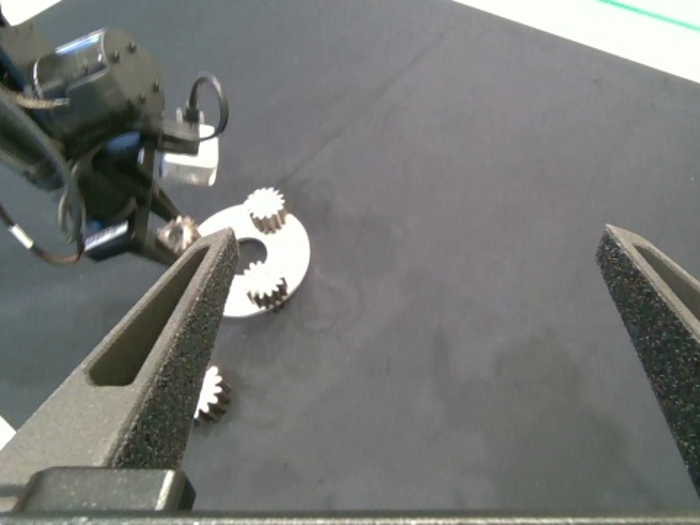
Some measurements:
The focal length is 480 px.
[request] What's the depth to point [89, 327] (centimetres)?
[reply] 49.8 cm or so.
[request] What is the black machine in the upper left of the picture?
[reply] a robot arm
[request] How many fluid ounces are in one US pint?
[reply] 16 fluid ounces
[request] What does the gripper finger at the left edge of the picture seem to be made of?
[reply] dark plastic
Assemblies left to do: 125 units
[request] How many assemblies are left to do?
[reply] 125 units
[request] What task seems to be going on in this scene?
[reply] assembling gears
